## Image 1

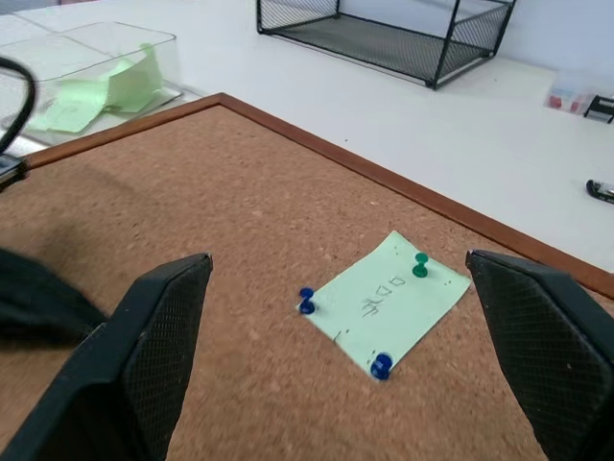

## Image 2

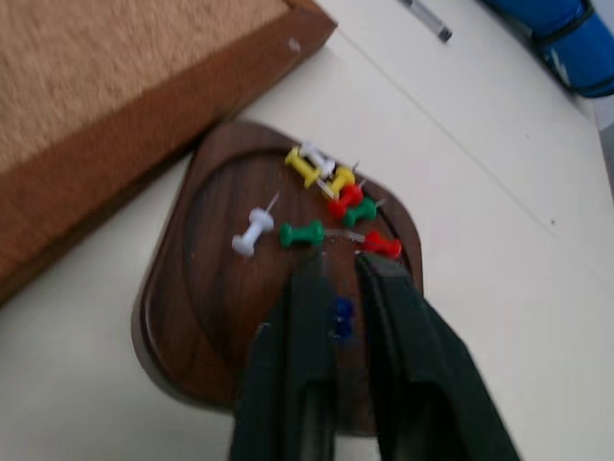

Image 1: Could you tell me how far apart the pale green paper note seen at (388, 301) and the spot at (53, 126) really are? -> A string stretched from the pale green paper note seen at (388, 301) to the spot at (53, 126) would measure 30.8 centimetres.
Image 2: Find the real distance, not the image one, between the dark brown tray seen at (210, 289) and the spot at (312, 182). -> The direct distance between the dark brown tray seen at (210, 289) and the spot at (312, 182) works out to 6.2 centimetres.
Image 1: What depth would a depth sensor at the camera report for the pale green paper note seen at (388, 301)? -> The pale green paper note seen at (388, 301) has a depth from the camera of 18.6 centimetres.
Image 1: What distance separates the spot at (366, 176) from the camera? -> In camera coordinates, the spot at (366, 176) has a depth of 26.8 centimetres.
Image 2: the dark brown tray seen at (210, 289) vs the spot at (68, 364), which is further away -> As for the dark brown tray seen at (210, 289) and the spot at (68, 364), the farther away is the dark brown tray seen at (210, 289).
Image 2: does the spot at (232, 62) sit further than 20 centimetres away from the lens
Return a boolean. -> False
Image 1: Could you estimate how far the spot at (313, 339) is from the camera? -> The range from the camera to the spot at (313, 339) is 16.8 centimetres.
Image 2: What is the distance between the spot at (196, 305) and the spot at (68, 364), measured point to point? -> The estimated distance from the spot at (68, 364) to the spot at (196, 305) is 3.3 centimetres.
